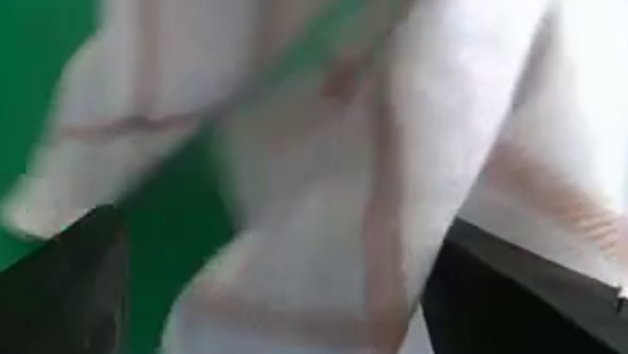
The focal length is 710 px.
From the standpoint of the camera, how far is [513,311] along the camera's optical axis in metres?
0.08

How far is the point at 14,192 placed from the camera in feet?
0.91

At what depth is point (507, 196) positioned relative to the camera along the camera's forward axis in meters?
0.12

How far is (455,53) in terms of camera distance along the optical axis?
0.10 metres

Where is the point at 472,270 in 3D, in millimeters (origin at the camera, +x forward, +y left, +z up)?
(93, -19, -11)

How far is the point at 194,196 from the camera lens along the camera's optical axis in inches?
11.57

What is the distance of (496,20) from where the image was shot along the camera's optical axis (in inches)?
4.13

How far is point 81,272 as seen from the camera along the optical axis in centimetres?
7.8

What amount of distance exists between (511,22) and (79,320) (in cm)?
7.3

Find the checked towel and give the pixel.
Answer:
(374, 114)

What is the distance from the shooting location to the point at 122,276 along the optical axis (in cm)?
10.1

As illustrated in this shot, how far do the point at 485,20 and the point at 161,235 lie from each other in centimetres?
20.0

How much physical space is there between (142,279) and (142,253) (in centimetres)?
1.2

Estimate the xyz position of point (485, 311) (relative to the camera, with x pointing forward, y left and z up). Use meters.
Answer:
(0.090, -0.020, -0.016)
